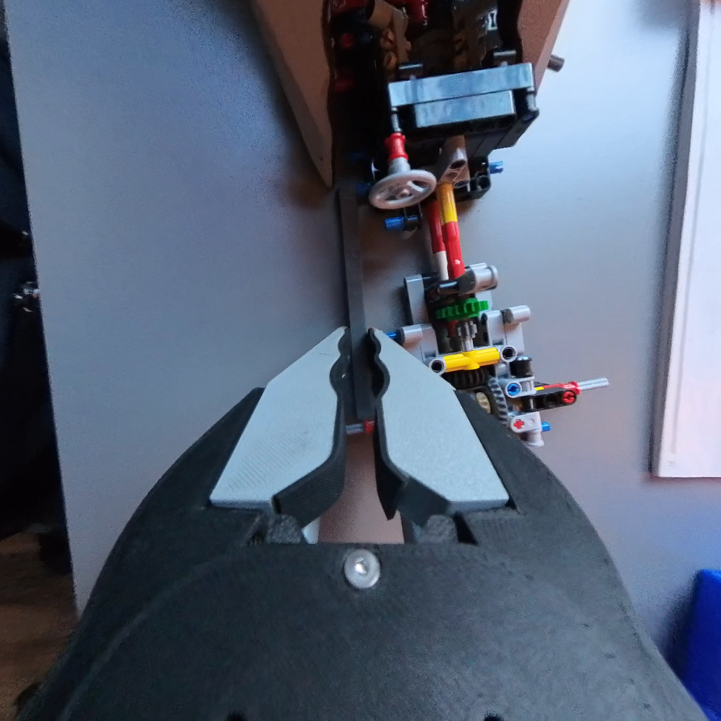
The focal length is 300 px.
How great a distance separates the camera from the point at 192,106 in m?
0.14

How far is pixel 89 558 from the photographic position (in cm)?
15.0

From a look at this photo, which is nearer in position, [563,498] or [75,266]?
[563,498]

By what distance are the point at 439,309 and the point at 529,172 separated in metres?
0.09

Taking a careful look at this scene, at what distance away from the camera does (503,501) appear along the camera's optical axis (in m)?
0.06

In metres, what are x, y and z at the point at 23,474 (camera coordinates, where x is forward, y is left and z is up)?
(0.193, 0.215, -0.073)

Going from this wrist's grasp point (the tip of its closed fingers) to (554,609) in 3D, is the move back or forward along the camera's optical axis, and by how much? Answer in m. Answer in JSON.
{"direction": "back", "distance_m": 0.107}

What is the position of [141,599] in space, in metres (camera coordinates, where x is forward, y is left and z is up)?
(0.049, 0.036, -0.039)

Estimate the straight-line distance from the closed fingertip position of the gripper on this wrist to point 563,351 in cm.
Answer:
11.0

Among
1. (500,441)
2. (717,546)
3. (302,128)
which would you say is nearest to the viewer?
(500,441)

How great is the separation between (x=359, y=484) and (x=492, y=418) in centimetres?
9.6

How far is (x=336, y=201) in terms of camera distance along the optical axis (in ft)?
0.49

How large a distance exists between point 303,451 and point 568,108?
8.34 inches

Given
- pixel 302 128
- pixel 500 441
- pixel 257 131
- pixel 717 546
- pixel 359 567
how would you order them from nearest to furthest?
pixel 359 567 → pixel 500 441 → pixel 302 128 → pixel 257 131 → pixel 717 546

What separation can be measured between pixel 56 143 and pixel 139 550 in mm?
188

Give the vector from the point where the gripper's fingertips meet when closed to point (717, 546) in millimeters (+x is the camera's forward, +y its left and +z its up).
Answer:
(21, -206, -121)

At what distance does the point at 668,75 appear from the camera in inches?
6.27

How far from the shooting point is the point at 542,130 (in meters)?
0.16

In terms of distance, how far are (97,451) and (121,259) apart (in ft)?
0.31

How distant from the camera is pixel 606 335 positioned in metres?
0.16

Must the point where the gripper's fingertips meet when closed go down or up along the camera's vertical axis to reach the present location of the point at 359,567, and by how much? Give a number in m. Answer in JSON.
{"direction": "down", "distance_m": 0.050}

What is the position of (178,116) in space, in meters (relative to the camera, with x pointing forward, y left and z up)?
(0.143, 0.086, 0.115)

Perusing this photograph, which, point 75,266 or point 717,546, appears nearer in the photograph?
point 75,266

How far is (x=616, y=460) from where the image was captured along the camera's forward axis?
16.8 centimetres

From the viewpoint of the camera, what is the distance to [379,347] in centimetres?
11.9

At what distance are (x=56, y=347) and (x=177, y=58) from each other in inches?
5.83

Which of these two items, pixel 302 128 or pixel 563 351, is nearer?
pixel 302 128
